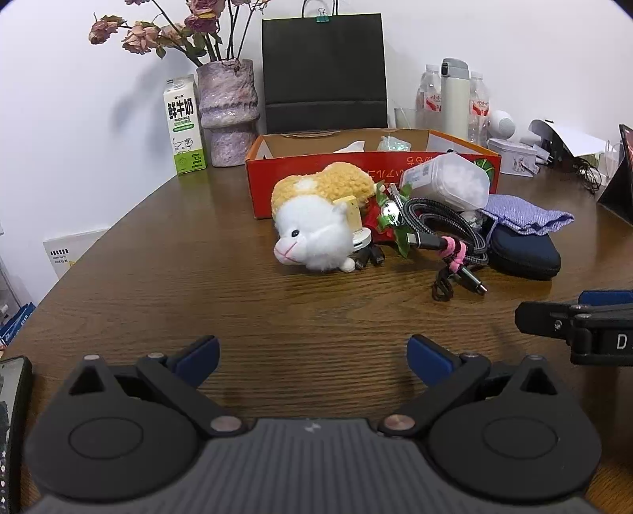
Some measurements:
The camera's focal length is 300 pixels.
From the red cardboard box seen at 287,166 to the purple cloth pouch seen at 525,215 it is 25 cm.
From the lens, the black paper bag seen at 324,70 is about 50 cm away.
Of the purple cloth pouch seen at 525,215 and the surface at 267,65, the one nearer the lens is the purple cloth pouch seen at 525,215.
The camera depth at the milk carton seen at 184,124 is 55 cm.
The image puts the red cardboard box seen at 287,166 at a depth of 30 cm.
Measured point to point, the milk carton seen at 184,124 and the black paper bag seen at 324,70 are 32 cm apart.
Ranking the surface at 304,412 and the dark blue zip case seen at 523,252 by depth, the farther comes out as the dark blue zip case seen at 523,252.
The distance from the camera to the surface at 284,127 is 56 cm.
